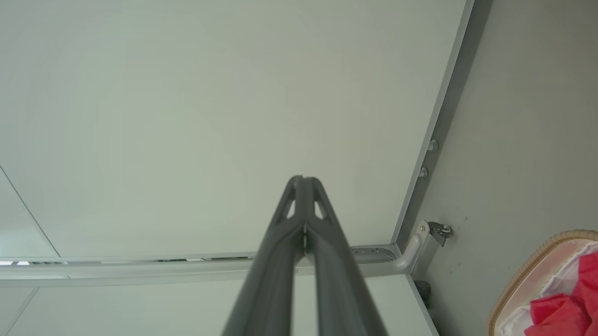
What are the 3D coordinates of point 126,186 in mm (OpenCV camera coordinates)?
(-460, 51, 701)

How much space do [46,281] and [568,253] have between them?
1.137 m

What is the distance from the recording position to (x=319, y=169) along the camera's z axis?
0.762m

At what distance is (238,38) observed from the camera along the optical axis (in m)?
0.558

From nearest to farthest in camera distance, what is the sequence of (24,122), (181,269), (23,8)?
(23,8) < (24,122) < (181,269)

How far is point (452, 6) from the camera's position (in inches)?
22.02

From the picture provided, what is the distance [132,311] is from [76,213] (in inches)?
12.38

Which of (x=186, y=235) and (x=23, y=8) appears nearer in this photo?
(x=23, y=8)

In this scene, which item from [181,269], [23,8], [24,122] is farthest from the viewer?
[181,269]

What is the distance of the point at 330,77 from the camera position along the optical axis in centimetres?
62.5

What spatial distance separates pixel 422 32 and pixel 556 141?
1.106 ft

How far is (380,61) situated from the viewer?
614 millimetres

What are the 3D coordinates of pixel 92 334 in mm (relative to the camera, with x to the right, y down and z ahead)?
(-495, 401, 615)

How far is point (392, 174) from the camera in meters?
0.798

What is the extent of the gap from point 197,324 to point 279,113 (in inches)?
22.47

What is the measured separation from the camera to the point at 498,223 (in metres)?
0.594

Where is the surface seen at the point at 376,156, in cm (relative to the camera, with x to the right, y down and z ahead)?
(21.9, -3.2, 75.9)

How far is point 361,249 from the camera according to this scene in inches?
37.64

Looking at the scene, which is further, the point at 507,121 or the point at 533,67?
the point at 507,121

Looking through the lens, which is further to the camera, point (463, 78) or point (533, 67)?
point (463, 78)

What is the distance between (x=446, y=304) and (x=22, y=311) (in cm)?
114.5

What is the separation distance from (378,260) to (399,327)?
0.728ft

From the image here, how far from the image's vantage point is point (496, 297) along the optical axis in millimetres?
601
